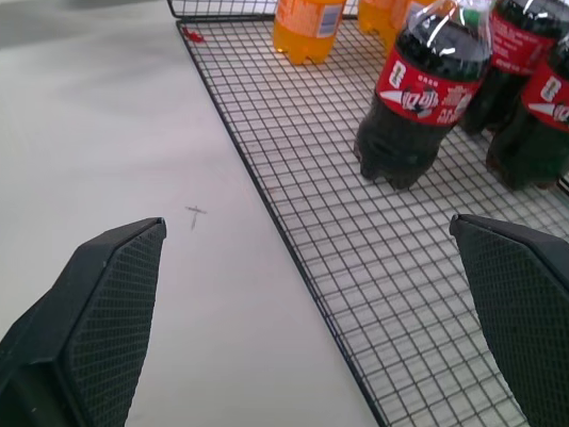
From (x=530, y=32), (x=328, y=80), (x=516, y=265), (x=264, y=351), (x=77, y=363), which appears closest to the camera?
(x=77, y=363)

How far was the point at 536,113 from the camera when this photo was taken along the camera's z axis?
0.305m

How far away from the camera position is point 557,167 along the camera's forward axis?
33.7 centimetres

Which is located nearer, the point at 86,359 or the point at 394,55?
the point at 86,359

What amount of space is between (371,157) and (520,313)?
0.796 ft

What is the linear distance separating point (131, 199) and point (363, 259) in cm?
15.6

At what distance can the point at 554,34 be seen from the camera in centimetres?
31.0

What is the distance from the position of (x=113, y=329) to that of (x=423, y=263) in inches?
9.83

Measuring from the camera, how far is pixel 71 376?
0.057m

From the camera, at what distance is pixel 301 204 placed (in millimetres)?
296

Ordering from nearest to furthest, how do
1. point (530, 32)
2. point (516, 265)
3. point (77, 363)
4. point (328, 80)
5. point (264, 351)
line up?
point (77, 363) → point (516, 265) → point (264, 351) → point (530, 32) → point (328, 80)

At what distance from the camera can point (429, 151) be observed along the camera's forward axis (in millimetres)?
302

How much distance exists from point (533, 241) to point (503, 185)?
313 millimetres

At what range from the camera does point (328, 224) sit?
0.954 feet

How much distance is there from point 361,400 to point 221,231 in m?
0.125

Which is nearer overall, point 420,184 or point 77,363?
point 77,363

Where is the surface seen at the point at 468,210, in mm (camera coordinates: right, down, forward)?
(143, -3, 329)

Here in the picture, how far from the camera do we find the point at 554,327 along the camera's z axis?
0.068 m

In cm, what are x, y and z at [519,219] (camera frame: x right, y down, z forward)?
(18.5, 0.5, 33.3)

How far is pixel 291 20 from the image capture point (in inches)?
14.89

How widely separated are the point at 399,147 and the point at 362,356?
146 millimetres

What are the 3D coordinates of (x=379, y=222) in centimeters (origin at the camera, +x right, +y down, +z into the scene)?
(6.9, 0.6, 30.3)

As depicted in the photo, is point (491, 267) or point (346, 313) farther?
point (346, 313)
